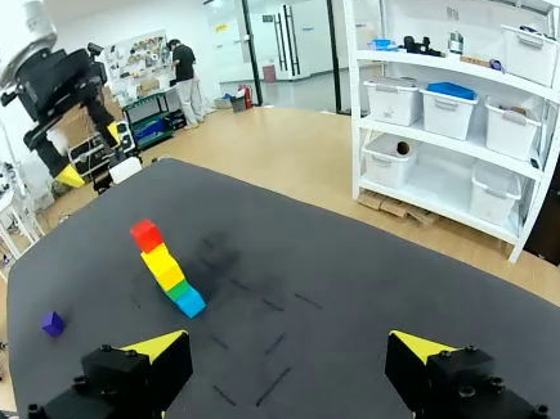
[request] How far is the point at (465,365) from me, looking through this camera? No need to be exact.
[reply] 6 centimeters
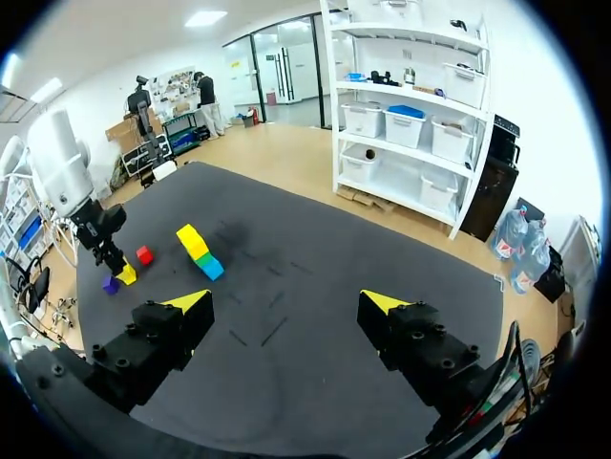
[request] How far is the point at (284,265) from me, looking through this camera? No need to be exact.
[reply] 36 centimeters
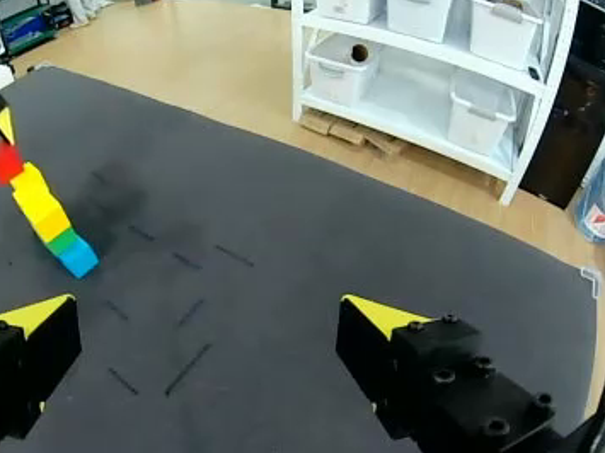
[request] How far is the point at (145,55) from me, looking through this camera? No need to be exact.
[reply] 236 centimeters
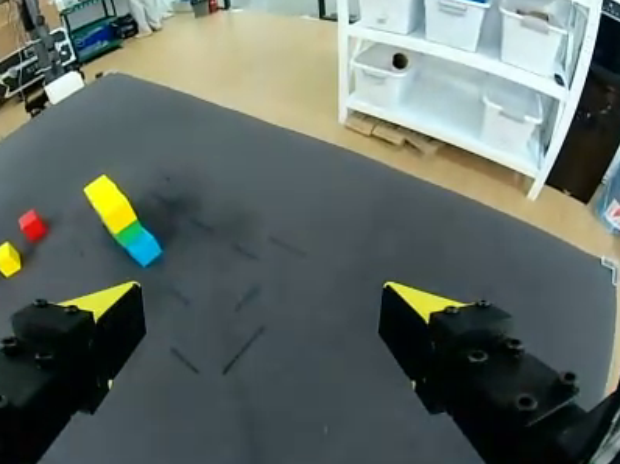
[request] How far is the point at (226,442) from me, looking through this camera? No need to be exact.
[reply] 23 centimeters
